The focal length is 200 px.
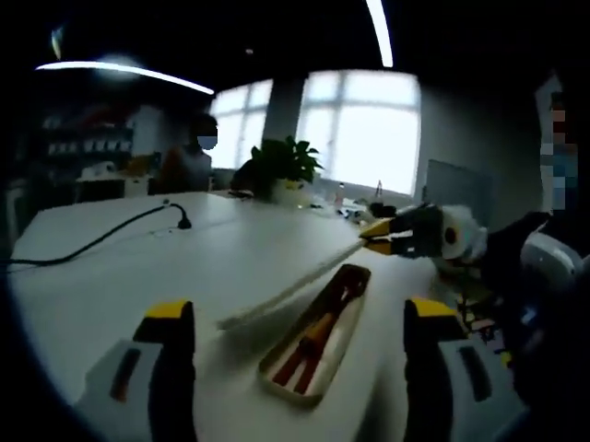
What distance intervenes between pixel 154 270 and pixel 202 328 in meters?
0.143

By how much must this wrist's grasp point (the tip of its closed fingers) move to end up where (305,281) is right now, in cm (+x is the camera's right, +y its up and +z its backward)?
(0.8, -1.1, -5.7)

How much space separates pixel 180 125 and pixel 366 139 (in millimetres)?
4457

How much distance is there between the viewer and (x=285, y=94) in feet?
8.826

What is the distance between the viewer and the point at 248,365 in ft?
0.399

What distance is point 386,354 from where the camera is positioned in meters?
0.141

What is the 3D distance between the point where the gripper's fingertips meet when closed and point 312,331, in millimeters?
67

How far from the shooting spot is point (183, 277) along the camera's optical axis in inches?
8.92

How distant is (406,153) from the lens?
2.099m

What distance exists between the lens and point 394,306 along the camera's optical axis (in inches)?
9.05

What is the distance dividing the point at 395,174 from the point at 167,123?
506.1 cm

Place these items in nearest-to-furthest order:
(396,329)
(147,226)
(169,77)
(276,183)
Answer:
1. (396,329)
2. (147,226)
3. (276,183)
4. (169,77)

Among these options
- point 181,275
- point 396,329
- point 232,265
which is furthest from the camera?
point 232,265

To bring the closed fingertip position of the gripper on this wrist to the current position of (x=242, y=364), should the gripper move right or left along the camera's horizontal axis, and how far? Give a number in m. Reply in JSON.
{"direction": "left", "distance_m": 0.045}

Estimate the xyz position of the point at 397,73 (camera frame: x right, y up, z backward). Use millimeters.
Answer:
(1393, 2075, -1896)

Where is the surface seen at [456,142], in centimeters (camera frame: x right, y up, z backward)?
(199.5, 97.0, -170.0)

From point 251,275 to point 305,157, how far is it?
83.4 cm

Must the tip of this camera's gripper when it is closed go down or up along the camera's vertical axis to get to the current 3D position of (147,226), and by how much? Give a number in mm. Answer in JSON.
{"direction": "up", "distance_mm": 31}

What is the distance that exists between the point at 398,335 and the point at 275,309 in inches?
5.87

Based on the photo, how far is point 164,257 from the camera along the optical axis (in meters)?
0.262

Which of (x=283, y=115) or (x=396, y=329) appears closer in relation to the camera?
(x=396, y=329)

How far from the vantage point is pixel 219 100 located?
11.039 feet

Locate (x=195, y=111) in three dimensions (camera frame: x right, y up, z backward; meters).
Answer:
(-2.610, 2.662, -3.755)

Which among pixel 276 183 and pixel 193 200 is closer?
pixel 193 200

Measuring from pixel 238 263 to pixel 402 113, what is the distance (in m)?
2.684

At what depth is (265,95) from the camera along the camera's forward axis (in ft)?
9.391

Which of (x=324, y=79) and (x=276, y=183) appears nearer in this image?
(x=276, y=183)
